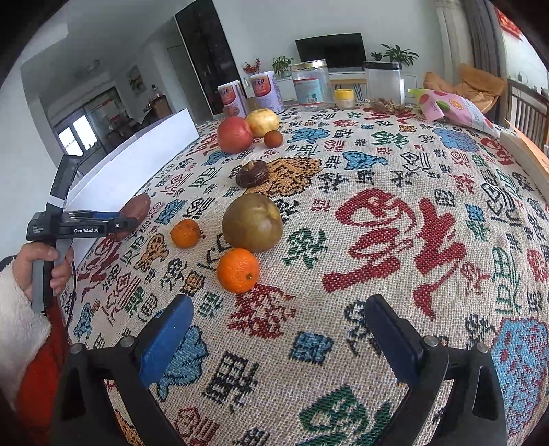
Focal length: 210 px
Of the dark wrinkled fruit seen at (252, 174) and the yellow apple seen at (263, 122), which lies nearer to the camera? The dark wrinkled fruit seen at (252, 174) and the yellow apple seen at (263, 122) differ in depth, and the closer of them is the dark wrinkled fruit.
Of the small brown fruit seen at (273, 138) and the green-brown round fruit seen at (252, 222), which lies nearer to the camera? The small brown fruit seen at (273, 138) and the green-brown round fruit seen at (252, 222) differ in depth, and the closer of them is the green-brown round fruit.
The dark wrinkled fruit seen at (252, 174) less wide than 3.3 centimetres? No.
For this image, determine the depth of the red apple seen at (235, 134). In camera coordinates, the red apple seen at (235, 134) has a depth of 30.6 centimetres.
